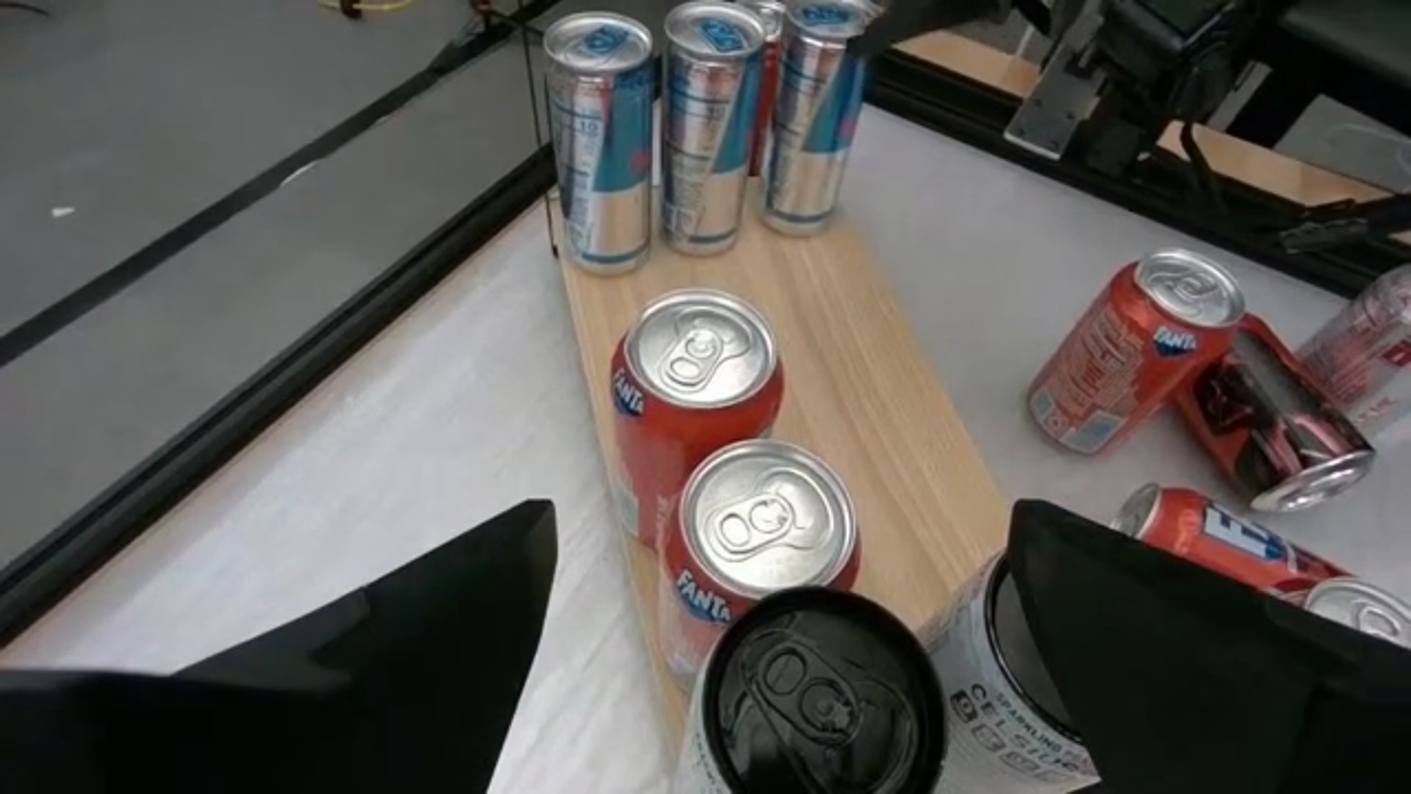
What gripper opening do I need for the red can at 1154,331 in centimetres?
6.1
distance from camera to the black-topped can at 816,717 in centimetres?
15.4
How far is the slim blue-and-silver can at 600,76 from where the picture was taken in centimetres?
33.1
